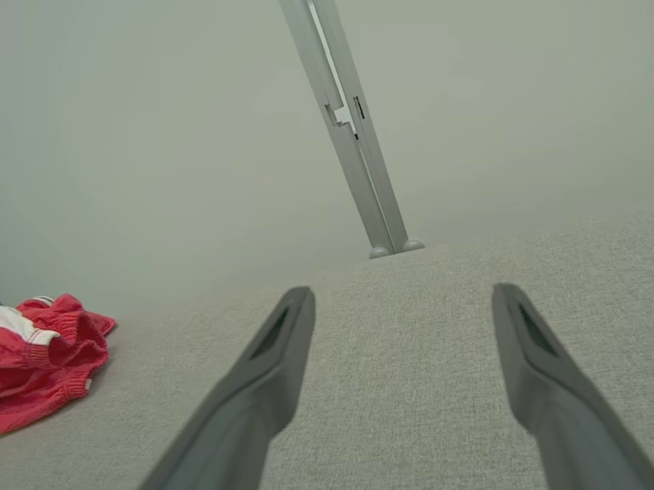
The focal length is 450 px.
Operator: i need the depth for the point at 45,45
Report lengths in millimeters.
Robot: 824 mm or so.
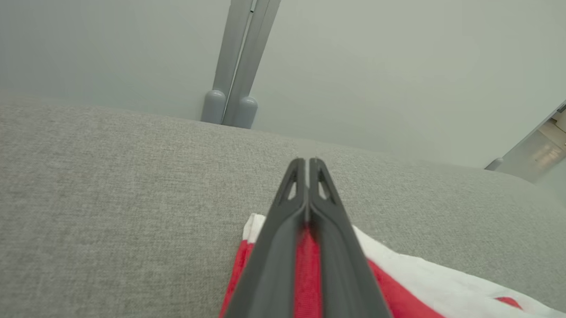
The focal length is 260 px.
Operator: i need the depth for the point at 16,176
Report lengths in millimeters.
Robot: 137 mm or so.
